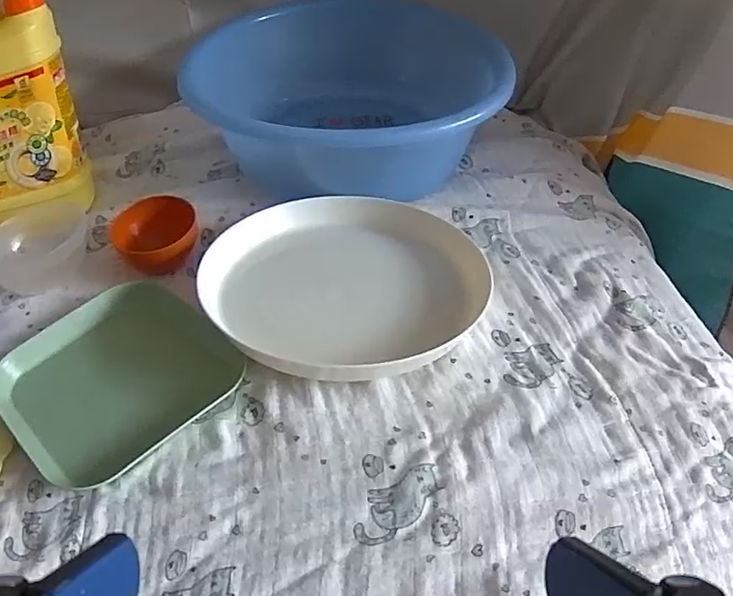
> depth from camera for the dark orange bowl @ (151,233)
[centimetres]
46.7 centimetres.
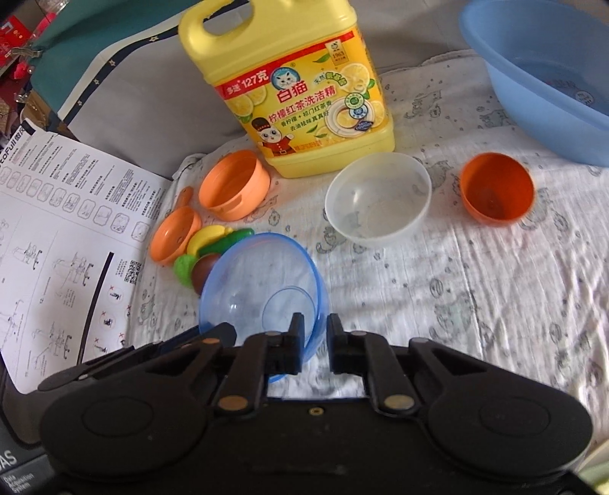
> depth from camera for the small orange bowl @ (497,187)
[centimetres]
20.6 centimetres.
